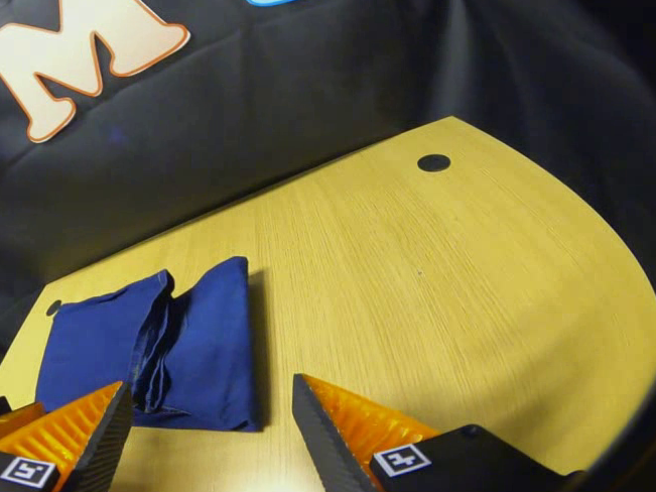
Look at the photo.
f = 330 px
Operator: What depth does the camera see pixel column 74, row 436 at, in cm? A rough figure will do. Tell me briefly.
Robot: Pixel column 74, row 436 is at a depth of 7 centimetres.
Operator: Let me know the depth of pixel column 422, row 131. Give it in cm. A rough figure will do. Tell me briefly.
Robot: From the viewpoint of this photo, pixel column 422, row 131 is 66 centimetres away.
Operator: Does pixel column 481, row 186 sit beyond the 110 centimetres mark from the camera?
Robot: Nope.
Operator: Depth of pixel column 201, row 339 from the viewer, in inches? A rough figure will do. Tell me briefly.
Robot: The distance from the camera to pixel column 201, row 339 is 13 inches.
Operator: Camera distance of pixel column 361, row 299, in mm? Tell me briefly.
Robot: Pixel column 361, row 299 is at a depth of 374 millimetres.
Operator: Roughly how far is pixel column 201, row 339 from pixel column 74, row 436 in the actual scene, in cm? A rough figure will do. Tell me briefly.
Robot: Measured in 3D, the distance from pixel column 201, row 339 to pixel column 74, row 436 is 27 centimetres.
